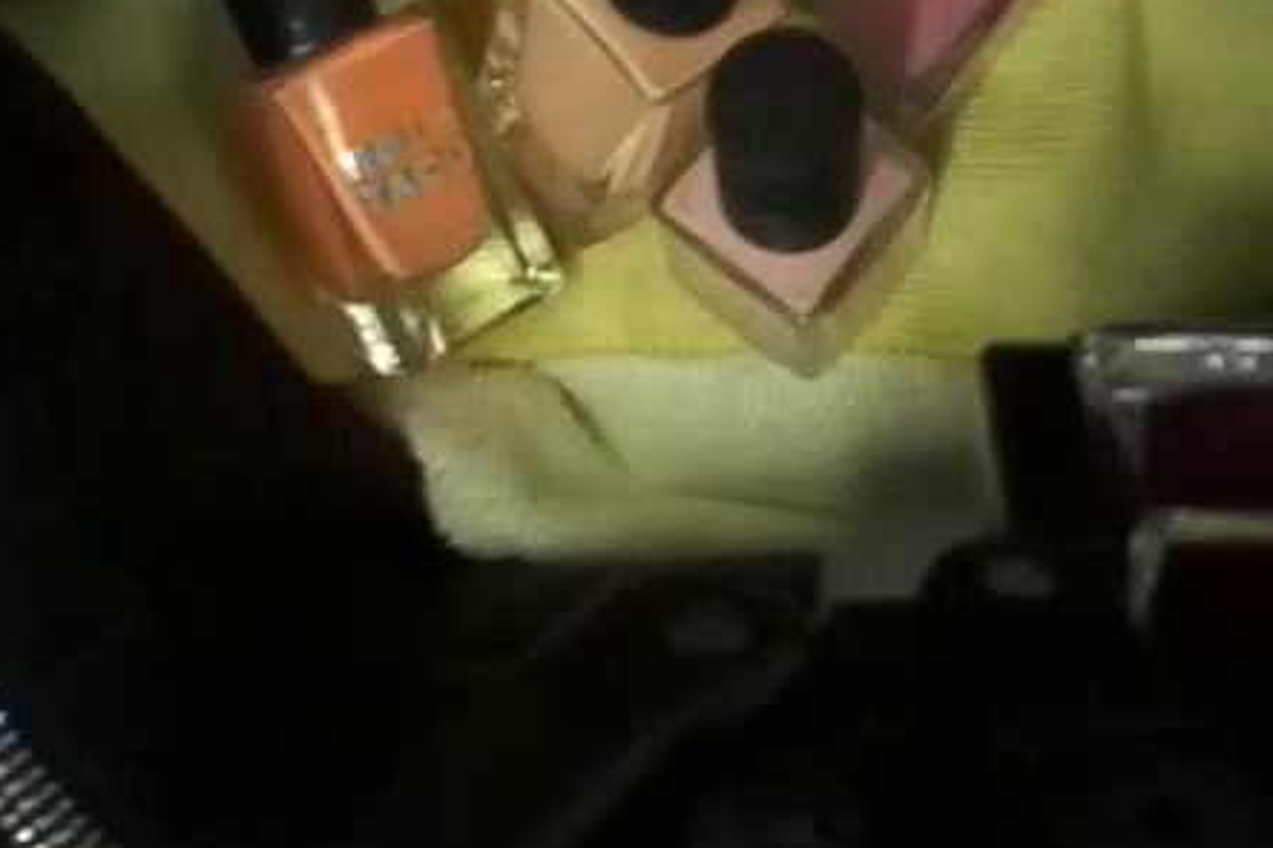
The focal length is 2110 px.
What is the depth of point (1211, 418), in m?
0.15
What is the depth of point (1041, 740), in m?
0.10
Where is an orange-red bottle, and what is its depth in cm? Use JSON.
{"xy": [406, 228], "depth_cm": 27.8}
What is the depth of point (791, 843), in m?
0.12
